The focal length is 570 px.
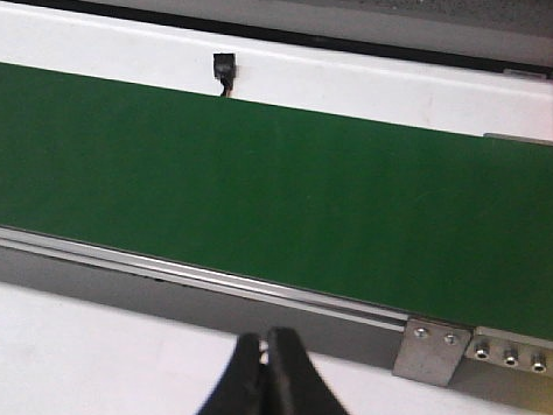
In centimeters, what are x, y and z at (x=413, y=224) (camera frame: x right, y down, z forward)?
(8.2, 1.0, 34.7)

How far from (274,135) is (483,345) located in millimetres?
189

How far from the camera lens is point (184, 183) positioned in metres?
0.371

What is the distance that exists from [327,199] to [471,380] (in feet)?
0.465

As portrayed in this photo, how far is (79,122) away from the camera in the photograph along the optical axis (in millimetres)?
410

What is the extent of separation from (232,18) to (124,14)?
4.86 inches

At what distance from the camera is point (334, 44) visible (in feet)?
1.912

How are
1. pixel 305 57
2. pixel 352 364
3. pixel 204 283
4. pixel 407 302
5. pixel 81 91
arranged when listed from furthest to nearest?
pixel 305 57, pixel 81 91, pixel 352 364, pixel 204 283, pixel 407 302

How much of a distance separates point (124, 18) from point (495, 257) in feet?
1.547

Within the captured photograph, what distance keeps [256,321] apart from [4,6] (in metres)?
0.503

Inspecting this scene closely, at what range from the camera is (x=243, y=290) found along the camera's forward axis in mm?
330

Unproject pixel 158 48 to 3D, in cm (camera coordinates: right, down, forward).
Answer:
(-12.0, -16.2, 58.7)

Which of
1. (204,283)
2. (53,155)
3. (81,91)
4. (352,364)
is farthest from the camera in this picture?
(81,91)

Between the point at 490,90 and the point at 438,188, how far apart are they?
214mm

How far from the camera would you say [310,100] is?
53.0 centimetres

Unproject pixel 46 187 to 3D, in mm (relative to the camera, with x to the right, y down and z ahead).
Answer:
(-149, -13, 371)

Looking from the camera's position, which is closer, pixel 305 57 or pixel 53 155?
pixel 53 155

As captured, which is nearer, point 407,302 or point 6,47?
point 407,302

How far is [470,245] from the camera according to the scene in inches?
13.25

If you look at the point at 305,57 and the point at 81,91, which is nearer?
the point at 81,91

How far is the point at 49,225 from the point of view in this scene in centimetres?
35.0

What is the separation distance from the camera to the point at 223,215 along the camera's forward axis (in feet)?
1.160

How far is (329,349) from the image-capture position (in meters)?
0.359
